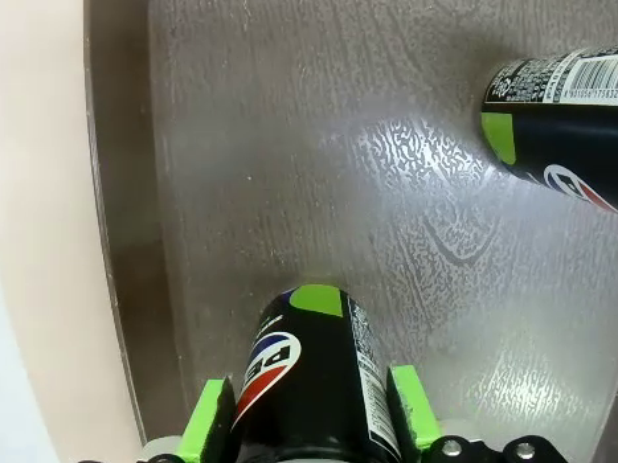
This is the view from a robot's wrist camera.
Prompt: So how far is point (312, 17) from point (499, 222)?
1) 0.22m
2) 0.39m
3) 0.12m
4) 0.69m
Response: 3)

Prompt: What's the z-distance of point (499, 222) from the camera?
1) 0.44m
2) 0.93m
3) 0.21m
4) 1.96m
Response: 3)

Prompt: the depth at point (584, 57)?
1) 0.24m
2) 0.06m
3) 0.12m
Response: 3)

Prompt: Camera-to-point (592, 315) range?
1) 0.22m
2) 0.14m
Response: 1)

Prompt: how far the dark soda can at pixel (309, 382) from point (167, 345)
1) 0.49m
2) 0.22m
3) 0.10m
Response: 3)

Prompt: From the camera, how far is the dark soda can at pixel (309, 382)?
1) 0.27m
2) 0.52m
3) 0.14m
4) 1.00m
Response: 3)

